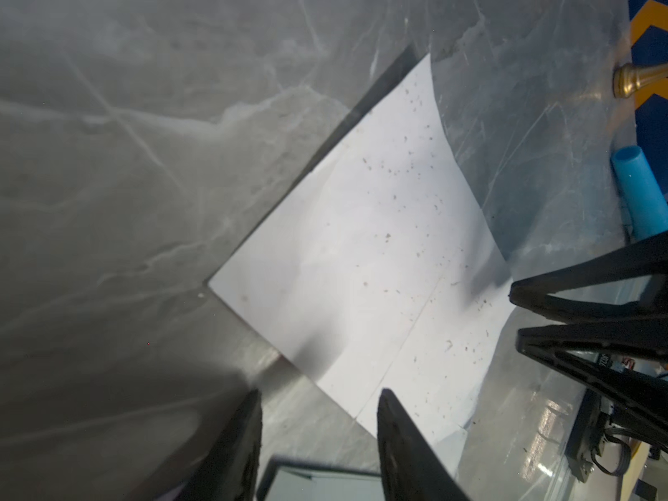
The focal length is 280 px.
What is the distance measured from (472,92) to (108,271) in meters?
0.178

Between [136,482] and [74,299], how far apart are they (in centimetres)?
5.1

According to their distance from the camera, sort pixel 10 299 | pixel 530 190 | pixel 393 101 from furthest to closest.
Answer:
pixel 530 190, pixel 393 101, pixel 10 299

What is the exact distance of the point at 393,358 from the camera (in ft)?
0.441

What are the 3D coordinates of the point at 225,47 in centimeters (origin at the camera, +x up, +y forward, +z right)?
(5.6, 8.0, -3.2)

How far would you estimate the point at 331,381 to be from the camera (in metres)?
0.114

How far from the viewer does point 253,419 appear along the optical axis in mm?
79

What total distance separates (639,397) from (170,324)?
202 mm

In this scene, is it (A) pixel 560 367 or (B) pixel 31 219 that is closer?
(B) pixel 31 219

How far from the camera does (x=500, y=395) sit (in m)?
0.206

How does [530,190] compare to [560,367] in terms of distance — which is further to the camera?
[530,190]

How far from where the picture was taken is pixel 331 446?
118 mm

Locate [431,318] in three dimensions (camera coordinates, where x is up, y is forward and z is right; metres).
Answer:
(-0.033, 0.149, 0.050)

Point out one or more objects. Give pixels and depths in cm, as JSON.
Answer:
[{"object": "blue cylinder", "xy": [641, 191], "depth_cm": 31.3}]

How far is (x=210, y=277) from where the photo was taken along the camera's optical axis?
8.3cm

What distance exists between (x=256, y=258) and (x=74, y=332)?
48 mm

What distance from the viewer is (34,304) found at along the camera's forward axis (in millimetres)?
61

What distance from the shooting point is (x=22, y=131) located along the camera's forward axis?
2.28 inches
